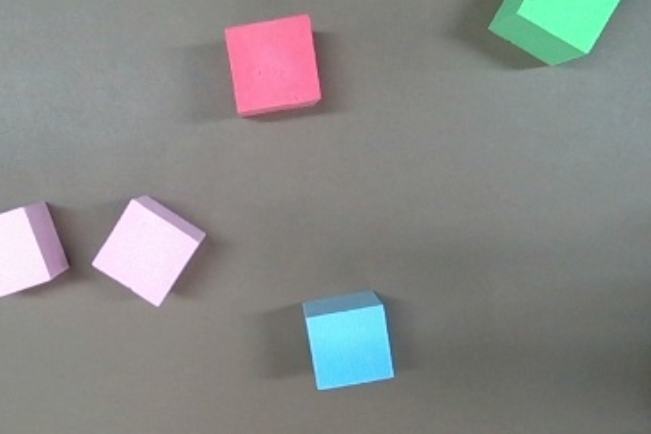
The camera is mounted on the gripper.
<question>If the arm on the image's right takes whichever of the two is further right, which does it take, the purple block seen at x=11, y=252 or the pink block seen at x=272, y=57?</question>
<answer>the pink block</answer>
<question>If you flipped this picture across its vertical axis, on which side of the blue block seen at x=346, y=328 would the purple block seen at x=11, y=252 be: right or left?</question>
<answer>right</answer>
